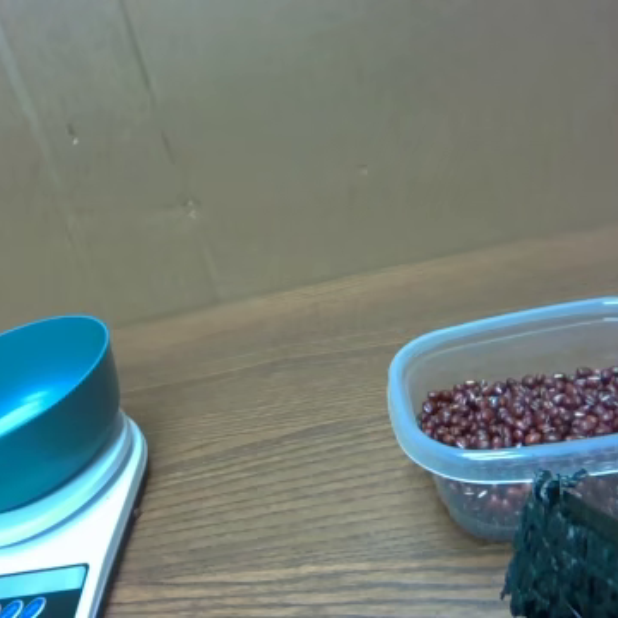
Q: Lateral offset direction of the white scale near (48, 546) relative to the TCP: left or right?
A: left
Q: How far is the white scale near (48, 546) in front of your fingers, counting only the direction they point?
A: 0.174 meters
